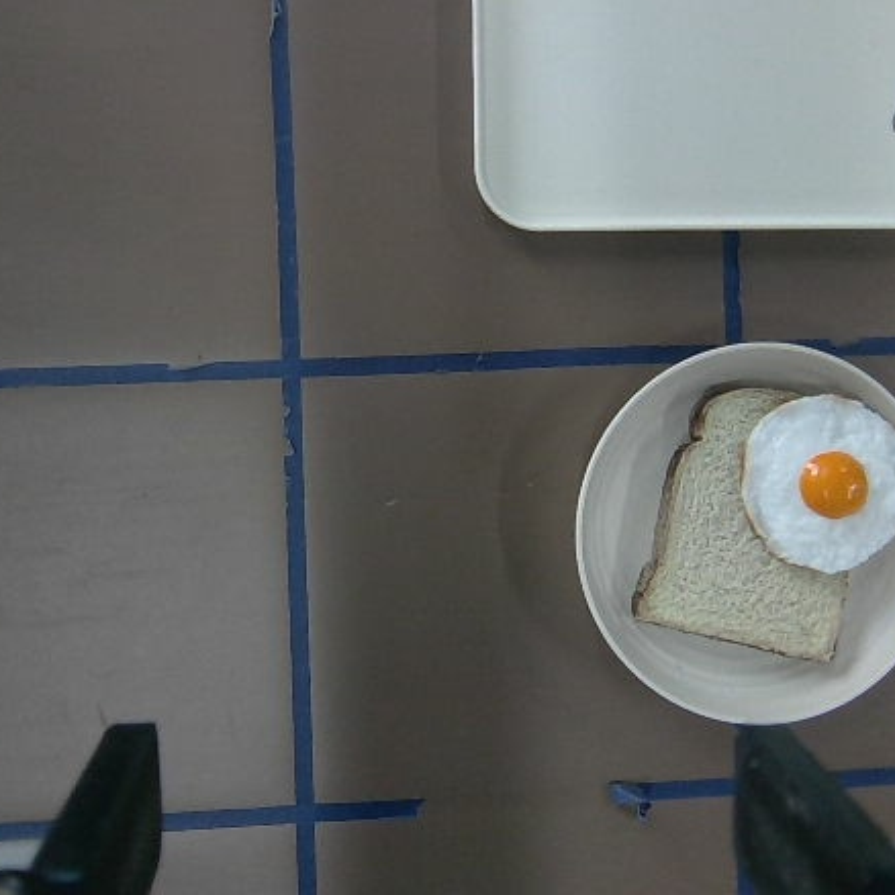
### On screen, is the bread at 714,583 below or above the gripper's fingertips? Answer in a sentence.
In the image, the bread at 714,583 is above the gripper's fingertips.

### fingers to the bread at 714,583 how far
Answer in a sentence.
Measured from the fingertips, the bread at 714,583 is 372 millimetres away.

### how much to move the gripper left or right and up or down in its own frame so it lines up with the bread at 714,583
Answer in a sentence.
Aligning the claw with the bread at 714,583 in the end effector's frame takes 165 millimetres to the right and 70 millimetres down.

